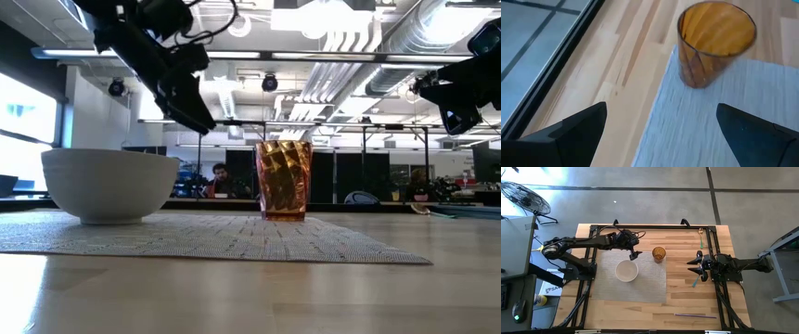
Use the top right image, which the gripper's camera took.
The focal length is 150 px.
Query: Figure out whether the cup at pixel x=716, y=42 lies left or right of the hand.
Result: right
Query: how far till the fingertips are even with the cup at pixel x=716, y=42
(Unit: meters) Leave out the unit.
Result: 0.144
